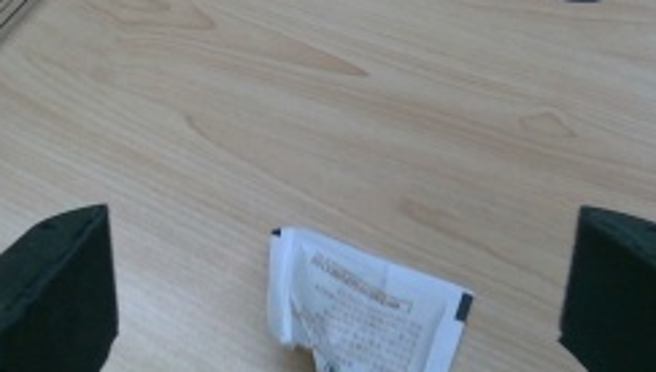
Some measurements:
i need the depth for the small white sachet at <365, 327>
Give it in cm.
17.2
Depth reading at the surface at <549, 149>, in cm?
22.6
Find the distance between the surface at <654, 160> and the camera. Give it in cm.
22.4
what is distance of the surface at <533, 14> to the camera
Give it in cm.
26.6
Distance of the surface at <449, 17> relative to the small white sachet at <365, 327>, in cm?
15.4
which one closer to camera, the surface at <311, 144> or the surface at <449, 17>?
surface at <311, 144>
